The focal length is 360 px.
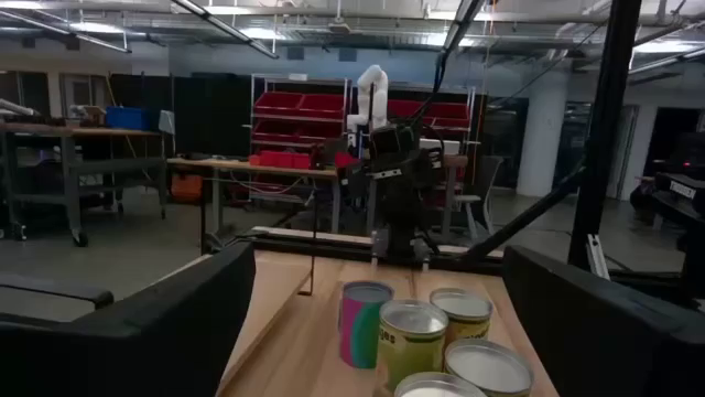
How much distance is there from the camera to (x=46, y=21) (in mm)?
4230

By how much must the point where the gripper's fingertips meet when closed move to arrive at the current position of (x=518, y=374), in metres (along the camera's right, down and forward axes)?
(0.118, 0.115, 0.166)

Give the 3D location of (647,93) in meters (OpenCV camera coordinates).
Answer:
(3.835, -1.426, 4.624)

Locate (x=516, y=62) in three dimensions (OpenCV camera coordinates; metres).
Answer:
(2.171, -1.878, 4.767)

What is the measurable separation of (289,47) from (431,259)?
4.66m

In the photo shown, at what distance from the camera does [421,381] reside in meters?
0.25

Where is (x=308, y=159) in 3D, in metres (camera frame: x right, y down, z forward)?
(-0.395, -0.368, 3.085)

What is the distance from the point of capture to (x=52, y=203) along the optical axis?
3.00 m

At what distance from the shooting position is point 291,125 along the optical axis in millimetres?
3675

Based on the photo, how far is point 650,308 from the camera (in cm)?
6.7

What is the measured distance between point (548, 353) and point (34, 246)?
149.52 inches

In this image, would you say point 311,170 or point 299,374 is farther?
point 311,170

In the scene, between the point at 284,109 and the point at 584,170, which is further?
the point at 284,109

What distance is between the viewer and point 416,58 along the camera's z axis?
4.77 metres

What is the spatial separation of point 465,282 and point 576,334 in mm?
660

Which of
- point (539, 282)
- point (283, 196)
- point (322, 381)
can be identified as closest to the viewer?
point (539, 282)

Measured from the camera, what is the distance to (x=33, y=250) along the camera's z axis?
9.038 ft

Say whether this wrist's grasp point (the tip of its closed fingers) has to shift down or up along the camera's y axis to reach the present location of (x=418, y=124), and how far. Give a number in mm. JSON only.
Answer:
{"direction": "up", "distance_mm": 164}

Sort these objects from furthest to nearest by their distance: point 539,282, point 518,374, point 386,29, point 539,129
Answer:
point 539,129 > point 386,29 > point 518,374 > point 539,282

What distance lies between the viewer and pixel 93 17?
4.33m

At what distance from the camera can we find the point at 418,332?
32.8cm

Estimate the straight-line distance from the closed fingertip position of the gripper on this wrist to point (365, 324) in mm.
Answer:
332

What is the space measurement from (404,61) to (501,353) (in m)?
4.93

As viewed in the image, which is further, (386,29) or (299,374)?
(386,29)

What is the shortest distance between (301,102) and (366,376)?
11.292 ft

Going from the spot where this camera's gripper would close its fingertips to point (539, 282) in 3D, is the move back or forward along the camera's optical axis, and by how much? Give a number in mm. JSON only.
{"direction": "back", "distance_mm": 19}

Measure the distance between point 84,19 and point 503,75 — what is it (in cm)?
537.7
